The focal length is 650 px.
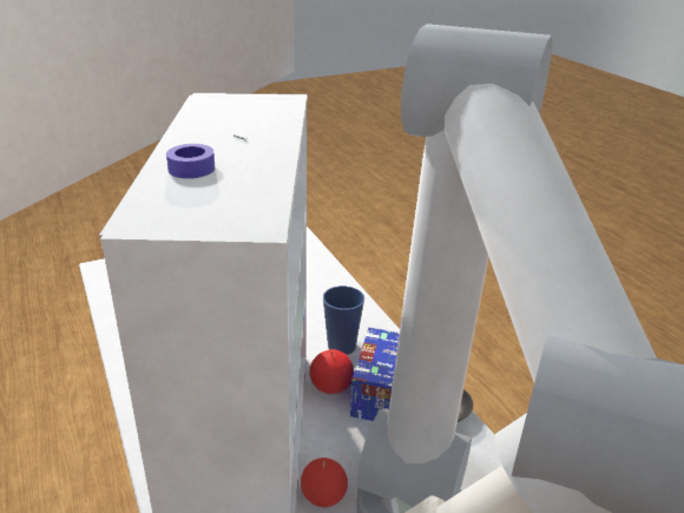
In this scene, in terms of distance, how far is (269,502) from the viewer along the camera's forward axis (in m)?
0.72

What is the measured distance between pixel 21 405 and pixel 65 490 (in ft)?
1.46

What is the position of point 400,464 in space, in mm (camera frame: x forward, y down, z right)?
(785, 251, 70)

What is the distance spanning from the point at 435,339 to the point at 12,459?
1.78m

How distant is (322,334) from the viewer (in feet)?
3.95

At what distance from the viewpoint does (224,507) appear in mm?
722

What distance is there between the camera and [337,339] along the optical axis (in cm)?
113.2

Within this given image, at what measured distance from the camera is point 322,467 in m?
0.86

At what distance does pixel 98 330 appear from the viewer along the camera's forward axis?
1.19 metres

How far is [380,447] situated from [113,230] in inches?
16.94

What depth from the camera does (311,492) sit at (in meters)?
0.85

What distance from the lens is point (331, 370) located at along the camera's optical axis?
3.379 ft

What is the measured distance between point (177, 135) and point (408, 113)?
293 millimetres

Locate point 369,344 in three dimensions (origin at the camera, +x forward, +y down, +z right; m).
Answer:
(1.057, 0.144, 0.044)

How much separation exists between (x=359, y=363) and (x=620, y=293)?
1.931 feet

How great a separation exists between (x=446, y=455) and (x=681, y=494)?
0.41 metres

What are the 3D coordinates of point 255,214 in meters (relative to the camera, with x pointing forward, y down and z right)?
(0.589, -0.039, -0.080)

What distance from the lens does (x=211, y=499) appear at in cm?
71.5
